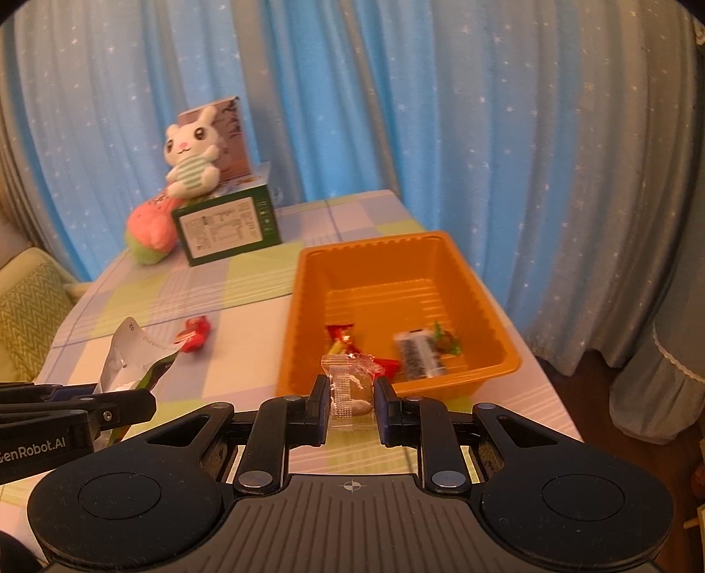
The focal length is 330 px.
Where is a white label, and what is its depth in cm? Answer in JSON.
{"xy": [228, 225], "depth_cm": 59.2}
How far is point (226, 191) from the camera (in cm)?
57.8
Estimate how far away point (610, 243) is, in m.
0.766
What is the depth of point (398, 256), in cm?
46.6
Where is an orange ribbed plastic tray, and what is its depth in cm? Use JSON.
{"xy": [400, 283], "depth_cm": 47.9}
